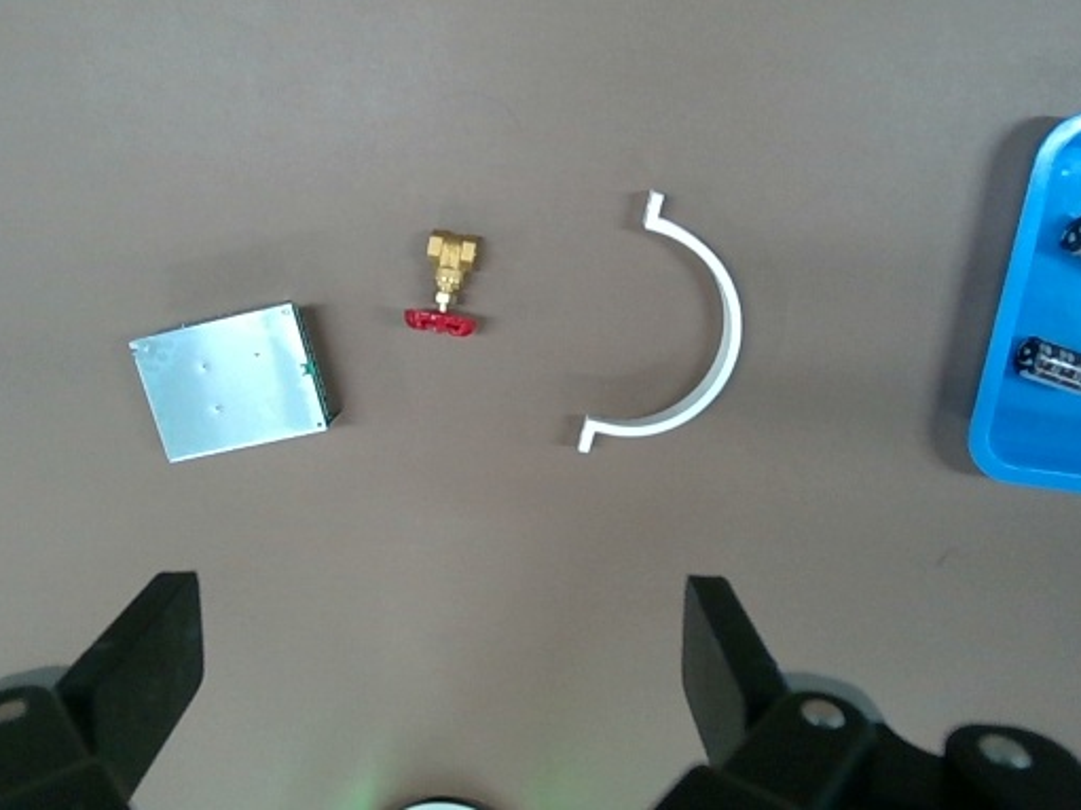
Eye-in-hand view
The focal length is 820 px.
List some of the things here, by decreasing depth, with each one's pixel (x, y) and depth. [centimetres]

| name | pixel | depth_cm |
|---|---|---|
| silver metal box | [244, 379] | 60.6 |
| white curved handle | [720, 371] | 59.3 |
| brass valve | [451, 256] | 59.0 |

